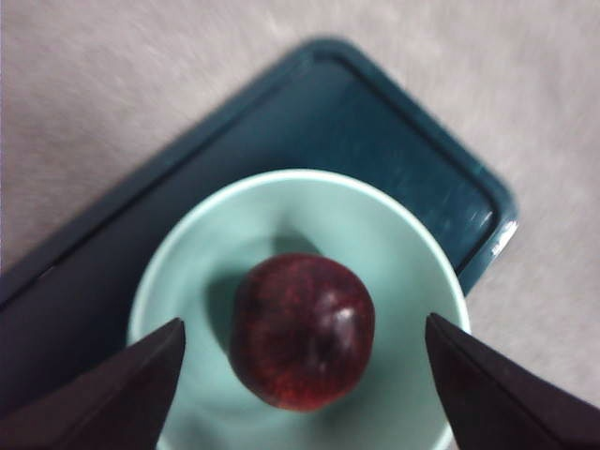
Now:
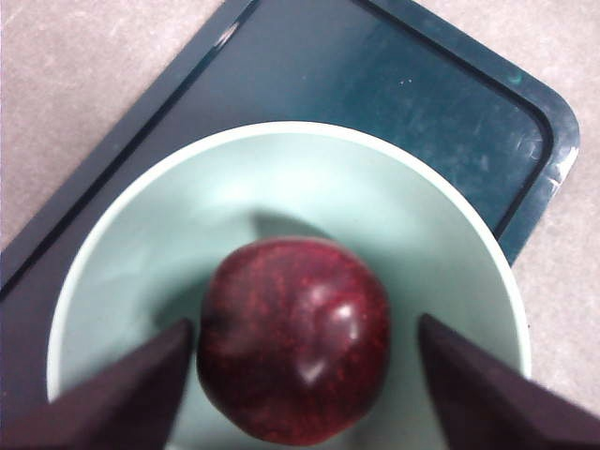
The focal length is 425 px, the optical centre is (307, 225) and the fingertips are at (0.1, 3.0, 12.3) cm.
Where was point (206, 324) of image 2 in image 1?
[246, 310]
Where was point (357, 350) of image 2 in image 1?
[356, 340]
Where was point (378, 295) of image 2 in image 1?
[371, 304]
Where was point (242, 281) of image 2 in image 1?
[280, 279]
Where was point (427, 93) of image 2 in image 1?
[412, 166]
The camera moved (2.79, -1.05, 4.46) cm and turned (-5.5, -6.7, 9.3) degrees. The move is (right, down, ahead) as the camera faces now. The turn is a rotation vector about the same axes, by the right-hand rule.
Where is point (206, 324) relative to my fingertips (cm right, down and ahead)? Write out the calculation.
In image 1: (246, 310)
Lens distortion: small
Corrected for the turn = (246, 310) rotated by (5.5, 6.7, -9.3) degrees = (307, 272)
Parallax in x = 307 - 206 = 101 px
Pixels from centre = 307 - 307 = 0 px
Depth = (focal length · move right - pixels from centre · move ahead) / parallax = (425 · 2.79 - 0 · 4.46) / 101 = (1185.75 - 0) / 101 = 1185.75 / 101 = 11.7 cm
Right of the camera = (x - centre x) · depth / focal length = (206 - 307) · 11.7 / 425 = -2.8 cm
Down from the camera = (y - centre y) · depth / focal length = (324 - 225) · 11.7 / 425 = 2.7 cm
Offset = (right, down, depth) - fingertips = (-2.8, 2.7, 11.7) - (0.1, 3.0, 12.3) = (-2.9, -0.3, -0.6) cm
Between the fingers? maybe
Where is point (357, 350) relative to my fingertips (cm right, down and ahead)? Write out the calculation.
In image 1: (356, 340)
Lens distortion: small
Corrected for the turn = (356, 340) rotated by (5.5, 6.7, -9.3) degrees = (420, 286)
Parallax in y = 286 - 350 = -64 px
Pixels from centre = 286 - 225 = 61 px
Depth = (focal length · move down - pixels from centre · move ahead) / parallax = (425 · (-1.05) - 61 · 4.46) / (-64) = (-446.25 - 272.06) / (-64) = -718.31 / (-64) = 11.2 cm
Right of the camera = (x - centre x) · depth / focal length = (357 - 307) · 11.2 / 425 = 1.3 cm
Down from the camera = (y - centre y) · depth / focal length = (350 - 225) · 11.2 / 425 = 3.3 cm
Offset = (right, down, depth) - fingertips = (1.3, 3.3, 11.2) - (0.1, 3.0, 12.3) = (1.2, 0.3, -1.1) cm
Between the fingers? yes
